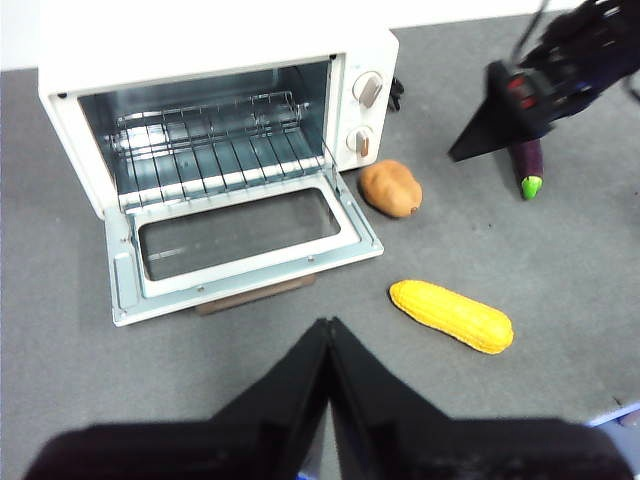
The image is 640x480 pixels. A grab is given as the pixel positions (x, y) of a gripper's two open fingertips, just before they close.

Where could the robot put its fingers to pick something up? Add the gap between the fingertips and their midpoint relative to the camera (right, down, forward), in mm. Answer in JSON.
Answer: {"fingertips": [[430, 345], [455, 290]], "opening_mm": 80, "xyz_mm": [129, 84, 505]}

